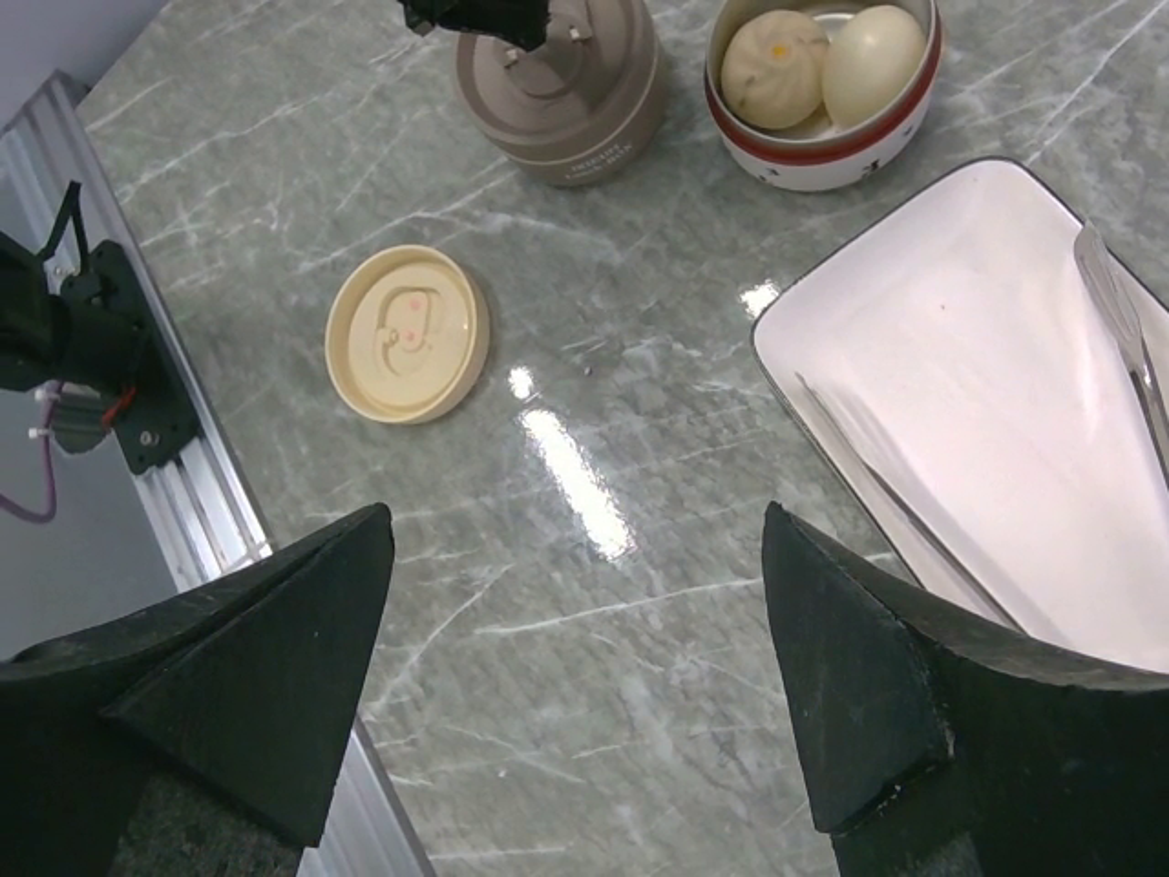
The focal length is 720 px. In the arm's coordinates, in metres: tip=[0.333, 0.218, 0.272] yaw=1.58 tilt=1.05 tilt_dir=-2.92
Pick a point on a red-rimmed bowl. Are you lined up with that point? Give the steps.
Red-rimmed bowl: at (813, 156)
Going straight down, the gripper lands at: (759, 532)
Error right in the image ~ 0.039 m
Error up in the image ~ 0.184 m
Image right, in the arm's axes = (cos(yaw), sin(yaw)) = (cos(1.58), sin(1.58)) = (-0.009, 1.000)
Image up, in the arm's axes = (-sin(yaw), cos(yaw)) = (-1.000, -0.009)
Move = error right * image right + error up * image up = 0.039 * (-0.009, 1.000) + 0.184 * (-1.000, -0.009) = (-0.184, 0.037) m
New position = tip + move = (0.333, 0.218) + (-0.184, 0.037) = (0.149, 0.255) m
Distance to move = sqrt((-0.184)**2 + 0.037**2) = 0.188 m
Lined up (within 0.02 m)? 0.188 >= 0.02, so no
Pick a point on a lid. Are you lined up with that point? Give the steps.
Lid: at (408, 329)
Going straight down, the gripper lands at: (759, 532)
Error right in the image ~ -0.226 m
Error up in the image ~ 0.132 m
Image right, in the arm's axes = (cos(yaw), sin(yaw)) = (cos(1.58), sin(1.58)) = (-0.009, 1.000)
Image up, in the arm's axes = (-sin(yaw), cos(yaw)) = (-1.000, -0.009)
Move = error right * image right + error up * image up = -0.226 * (-0.009, 1.000) + 0.132 * (-1.000, -0.009) = (-0.130, -0.227) m
New position = tip + move = (0.333, 0.218) + (-0.130, -0.227) = (0.203, -0.009) m
Distance to move = sqrt((-0.130)**2 + (-0.227)**2) = 0.262 m
Lined up (within 0.02 m)? 0.262 >= 0.02, so no
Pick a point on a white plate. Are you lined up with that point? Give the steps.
White plate: at (952, 318)
Going straight down, the gripper lands at: (759, 532)
Error right in the image ~ 0.100 m
Error up in the image ~ 0.105 m
Image right, in the arm's axes = (cos(yaw), sin(yaw)) = (cos(1.58), sin(1.58)) = (-0.009, 1.000)
Image up, in the arm's axes = (-sin(yaw), cos(yaw)) = (-1.000, -0.009)
Move = error right * image right + error up * image up = 0.100 * (-0.009, 1.000) + 0.105 * (-1.000, -0.009) = (-0.106, 0.099) m
New position = tip + move = (0.333, 0.218) + (-0.106, 0.099) = (0.227, 0.317) m
Distance to move = sqrt((-0.106)**2 + 0.099**2) = 0.145 m
Lined up (within 0.02 m)? 0.145 >= 0.02, so no
